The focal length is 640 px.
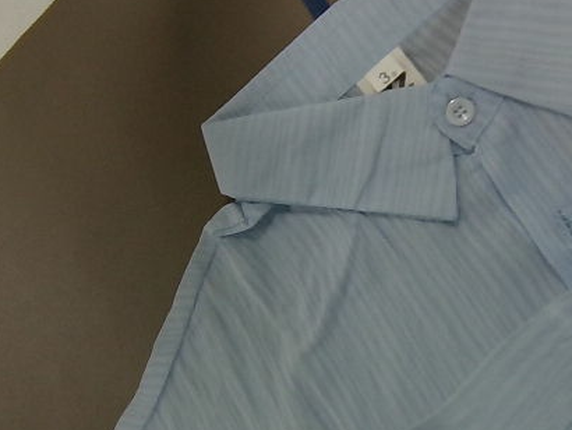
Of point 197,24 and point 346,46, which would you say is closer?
point 346,46

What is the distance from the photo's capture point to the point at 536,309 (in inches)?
9.99

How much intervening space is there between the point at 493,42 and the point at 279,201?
0.122m

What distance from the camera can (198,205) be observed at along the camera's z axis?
34.3 centimetres

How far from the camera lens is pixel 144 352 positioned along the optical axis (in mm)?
349

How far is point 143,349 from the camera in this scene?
349 millimetres

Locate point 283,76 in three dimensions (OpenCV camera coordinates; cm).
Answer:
(-0.1, -6.9, 32.6)

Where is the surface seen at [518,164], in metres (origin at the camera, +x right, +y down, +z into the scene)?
(0.097, -0.021, 0.266)

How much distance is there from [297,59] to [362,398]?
166mm

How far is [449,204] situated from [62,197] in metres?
0.232

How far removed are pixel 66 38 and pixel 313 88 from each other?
0.569ft

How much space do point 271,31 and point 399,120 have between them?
87 mm

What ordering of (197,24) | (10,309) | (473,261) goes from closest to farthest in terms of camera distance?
(473,261) < (197,24) < (10,309)

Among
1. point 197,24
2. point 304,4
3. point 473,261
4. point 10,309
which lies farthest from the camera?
point 10,309

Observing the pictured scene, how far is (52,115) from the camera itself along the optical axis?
0.402 m

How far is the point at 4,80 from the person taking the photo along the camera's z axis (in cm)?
42.5

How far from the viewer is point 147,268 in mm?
354

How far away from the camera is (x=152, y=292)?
0.351m

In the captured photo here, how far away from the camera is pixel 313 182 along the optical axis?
0.311 m

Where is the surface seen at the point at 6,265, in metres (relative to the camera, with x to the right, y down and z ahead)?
(-0.171, 0.032, 0.407)

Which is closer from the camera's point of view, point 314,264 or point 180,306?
point 314,264

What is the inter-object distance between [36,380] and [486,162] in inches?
11.17

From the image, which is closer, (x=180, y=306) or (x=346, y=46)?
(x=346, y=46)
